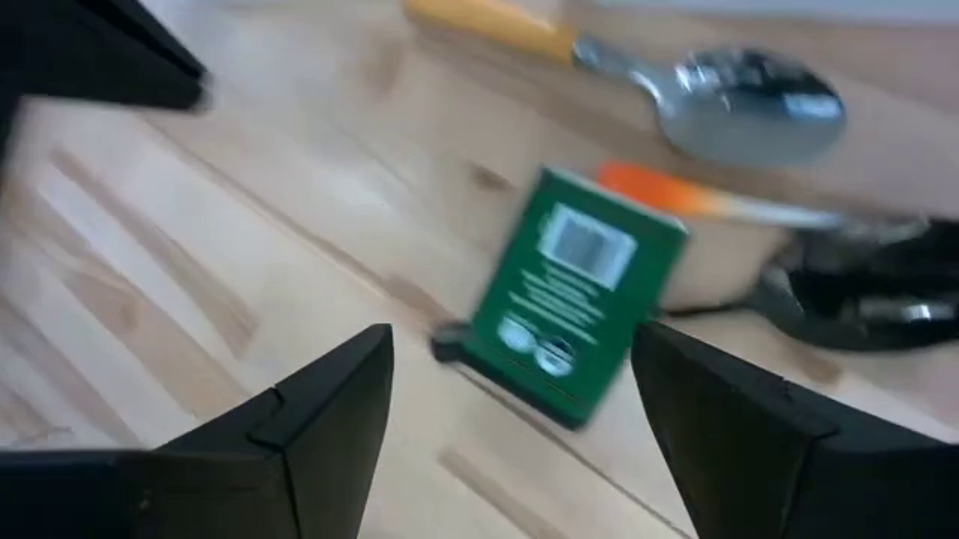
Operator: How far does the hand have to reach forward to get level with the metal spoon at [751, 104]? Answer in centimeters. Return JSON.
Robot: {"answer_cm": 7.5}
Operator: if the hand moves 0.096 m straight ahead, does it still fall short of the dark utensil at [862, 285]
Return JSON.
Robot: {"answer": false}
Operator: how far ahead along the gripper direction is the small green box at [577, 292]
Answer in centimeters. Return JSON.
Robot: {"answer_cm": 6.4}
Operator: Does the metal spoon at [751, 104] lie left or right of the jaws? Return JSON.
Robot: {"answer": "right"}
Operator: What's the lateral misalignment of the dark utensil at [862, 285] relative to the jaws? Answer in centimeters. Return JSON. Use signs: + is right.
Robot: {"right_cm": 10.9}
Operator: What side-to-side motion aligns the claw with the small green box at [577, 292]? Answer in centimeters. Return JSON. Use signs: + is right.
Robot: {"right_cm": 2.5}
